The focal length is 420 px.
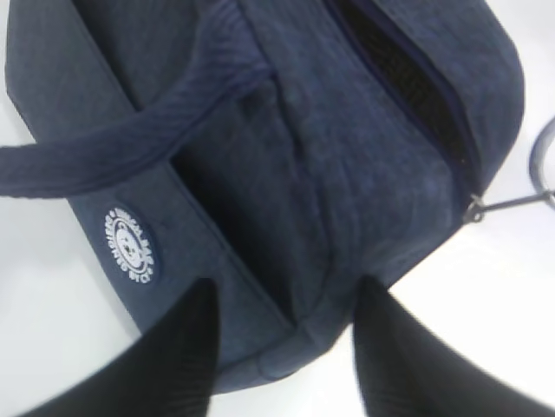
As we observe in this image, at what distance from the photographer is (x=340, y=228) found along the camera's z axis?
0.326 feet

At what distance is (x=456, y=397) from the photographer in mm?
66

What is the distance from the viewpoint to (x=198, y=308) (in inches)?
3.81

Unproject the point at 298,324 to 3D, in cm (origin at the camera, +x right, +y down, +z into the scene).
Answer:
(0.5, 3.4, 11.2)

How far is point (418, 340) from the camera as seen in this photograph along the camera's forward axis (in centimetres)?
8.5

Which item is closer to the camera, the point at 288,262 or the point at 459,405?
the point at 459,405

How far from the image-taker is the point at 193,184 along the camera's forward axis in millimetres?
119

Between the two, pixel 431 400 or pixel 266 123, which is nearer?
pixel 431 400

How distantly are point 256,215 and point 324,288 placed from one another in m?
0.03

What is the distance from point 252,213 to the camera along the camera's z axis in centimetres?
11.0

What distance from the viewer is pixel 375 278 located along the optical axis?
11.3cm

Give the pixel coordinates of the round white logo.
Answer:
(127, 244)

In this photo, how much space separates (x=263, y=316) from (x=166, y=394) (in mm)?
51

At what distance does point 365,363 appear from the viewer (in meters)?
0.10

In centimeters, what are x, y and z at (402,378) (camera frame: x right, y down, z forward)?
(2.2, 3.3, 7.8)

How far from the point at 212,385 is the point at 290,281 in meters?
0.03

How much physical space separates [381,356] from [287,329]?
3.0cm
